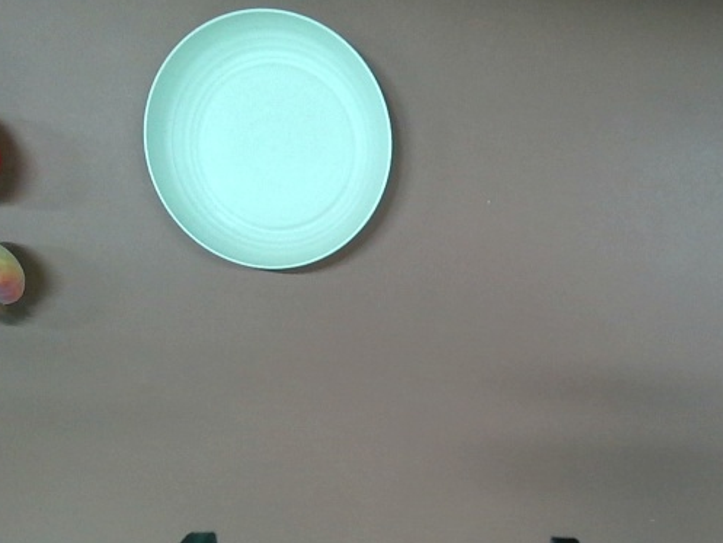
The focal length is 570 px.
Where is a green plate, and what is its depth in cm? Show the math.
Location: (266, 137)
Edges: (143, 139), (392, 139)
Size in pixels = 392 - 143 = 249 px
Real size ~ 23.2 cm
Depth = focal length * real size / size in pixels = 570 * 23.2 / 249 = 53.1 cm
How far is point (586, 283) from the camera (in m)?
0.56
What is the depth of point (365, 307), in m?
0.56
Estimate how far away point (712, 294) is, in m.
0.56
